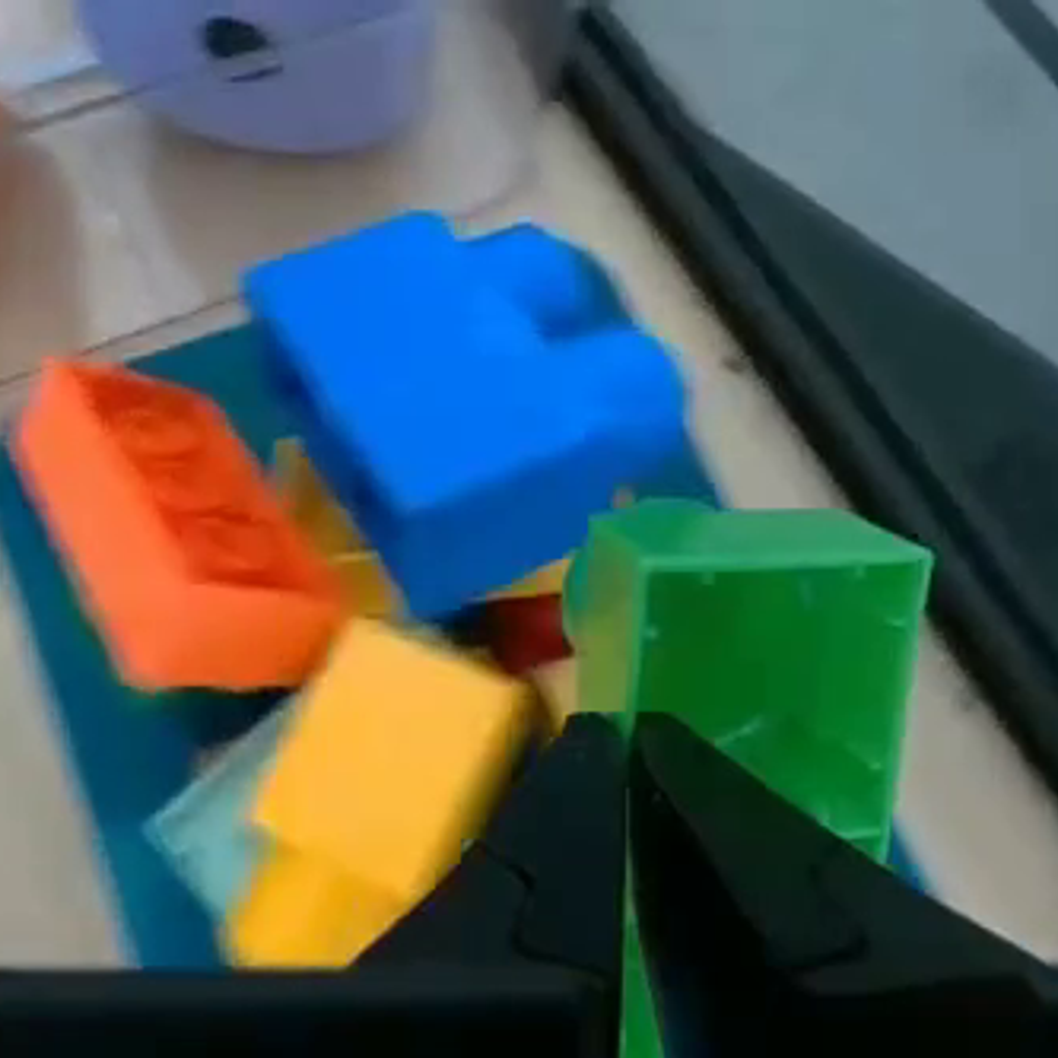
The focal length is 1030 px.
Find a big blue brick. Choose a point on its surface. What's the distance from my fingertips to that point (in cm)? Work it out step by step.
Where the fingertips would meet: at (616, 757), depth ≈ 10.9 cm
Big blue brick: at (481, 386), depth ≈ 16.5 cm
Forward = object depth - fingertip depth = 16.5 - 10.9 = 5.6 cm
Right of the fingertips ≈ -1.6 cm
Down from the fingertips ≈ -5.0 cm
Total distance = sqrt(forward^2 + right^2 + down^2) = sqrt(5.6^2 + (-1.6)^2 + (-5.0)^2) = 7.7 cm
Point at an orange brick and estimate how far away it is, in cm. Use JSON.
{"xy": [211, 592], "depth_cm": 16.2}
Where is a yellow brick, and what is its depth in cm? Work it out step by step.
Location: (401, 745)
Opposite edges: (338, 866), (444, 653)
Apparent size = sqrt((444 - 338)^2 + (866 - 653)^2) = 238 px
Actual size ≈ 3.7 cm
Distance = focal length * actual size / apparent size = 1030 * 3.7 / 238 = 16.0 cm
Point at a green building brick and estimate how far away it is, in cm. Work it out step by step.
Location: (741, 608)
Opposite edges: (574, 640), (907, 693)
Apparent size = sqrt((907 - 574)^2 + (693 - 640)^2) = 337 px
Actual size ≈ 3.7 cm
Distance = focal length * actual size / apparent size = 1030 * 3.7 / 337 = 11.3 cm
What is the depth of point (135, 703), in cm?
18.4
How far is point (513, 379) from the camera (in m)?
0.17
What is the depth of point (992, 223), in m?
1.35
